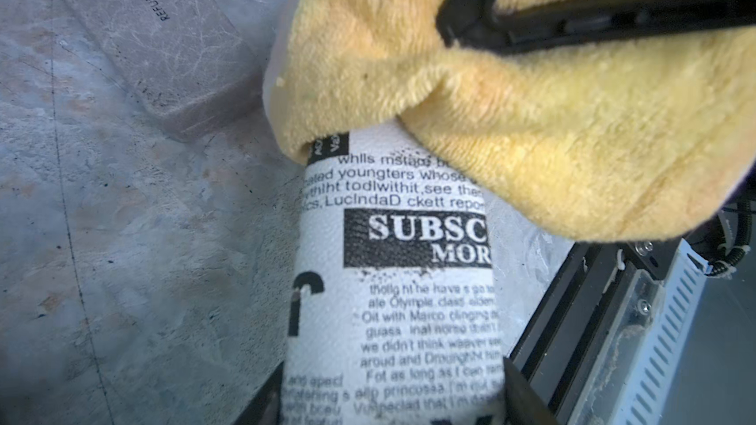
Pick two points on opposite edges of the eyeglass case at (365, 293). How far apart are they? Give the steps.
Actual span: about 5.7 cm
Edge pixels: (293, 291), (495, 299)
Span in the image = sqrt((495 - 293)^2 + (299 - 291)^2) = 202 px
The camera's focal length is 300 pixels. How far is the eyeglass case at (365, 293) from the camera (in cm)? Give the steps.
Depth = focal length * actual span / span in the image = 300 * 5.7 / 202 = 8.5 cm
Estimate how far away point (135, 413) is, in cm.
15.3
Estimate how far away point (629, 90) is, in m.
0.081
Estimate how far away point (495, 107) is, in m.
0.081
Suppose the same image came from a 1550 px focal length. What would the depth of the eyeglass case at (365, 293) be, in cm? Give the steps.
Depth = focal length * actual span / span in the image = 1550 * 5.7 / 202 = 43.7 cm
